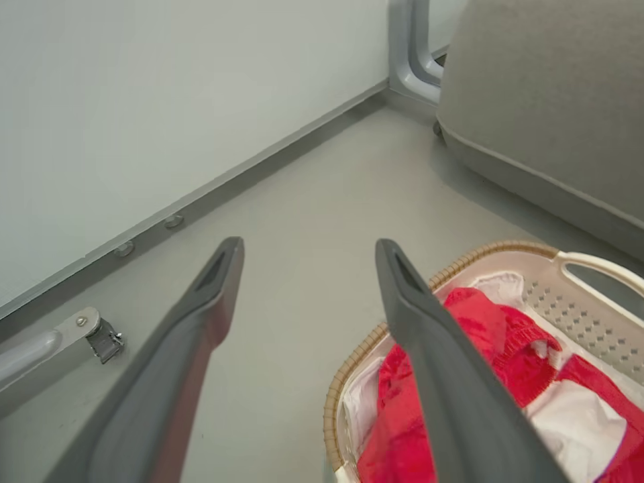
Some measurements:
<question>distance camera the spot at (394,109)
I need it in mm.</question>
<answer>719 mm</answer>
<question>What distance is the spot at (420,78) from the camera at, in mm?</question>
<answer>676 mm</answer>
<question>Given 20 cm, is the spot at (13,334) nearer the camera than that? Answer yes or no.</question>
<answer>no</answer>
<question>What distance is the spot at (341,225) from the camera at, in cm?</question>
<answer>54.4 cm</answer>
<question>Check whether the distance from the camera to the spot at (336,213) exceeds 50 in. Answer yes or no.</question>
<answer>no</answer>
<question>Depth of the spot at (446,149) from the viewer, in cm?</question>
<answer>62.2 cm</answer>
